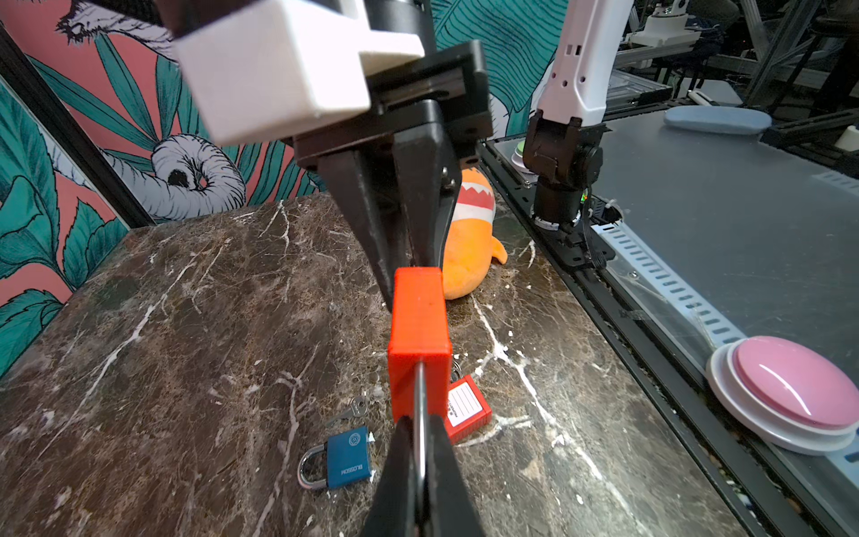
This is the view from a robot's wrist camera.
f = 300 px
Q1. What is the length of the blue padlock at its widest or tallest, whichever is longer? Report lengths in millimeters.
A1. 67

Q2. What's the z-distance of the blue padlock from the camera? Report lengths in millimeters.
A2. 259

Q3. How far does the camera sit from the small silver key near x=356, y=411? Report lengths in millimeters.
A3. 295

